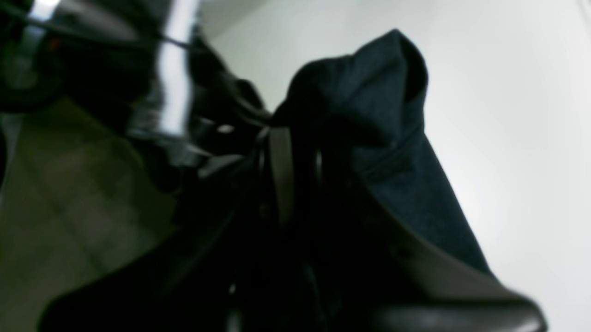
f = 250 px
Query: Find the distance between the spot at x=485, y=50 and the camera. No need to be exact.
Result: That's 28 centimetres.
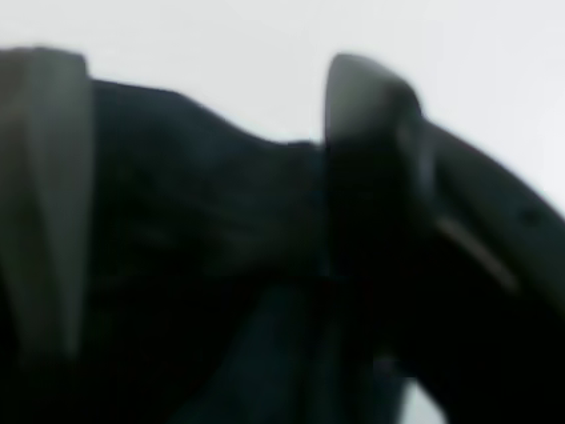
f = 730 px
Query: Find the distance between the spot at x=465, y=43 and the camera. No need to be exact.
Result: That's 19 centimetres.
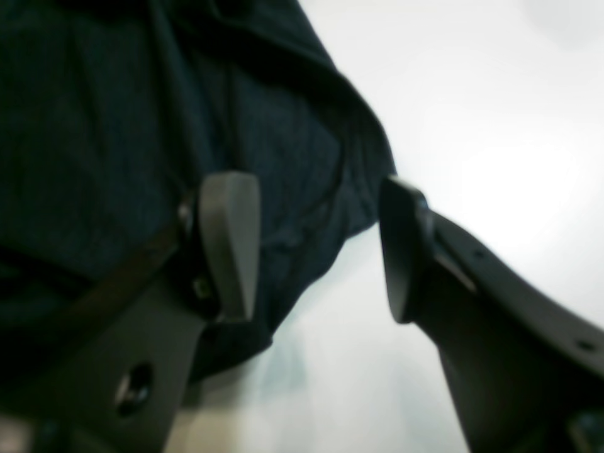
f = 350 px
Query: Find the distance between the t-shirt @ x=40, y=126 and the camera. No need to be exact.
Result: That's 20 centimetres.
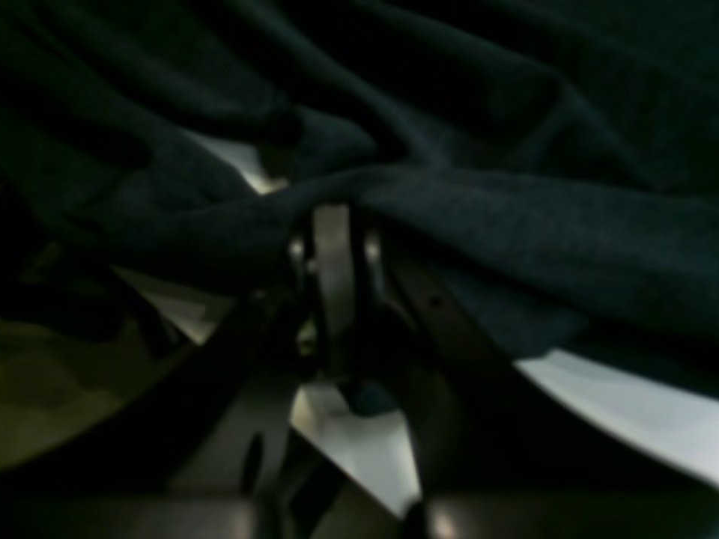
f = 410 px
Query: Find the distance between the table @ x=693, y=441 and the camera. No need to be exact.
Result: That's 14 centimetres.
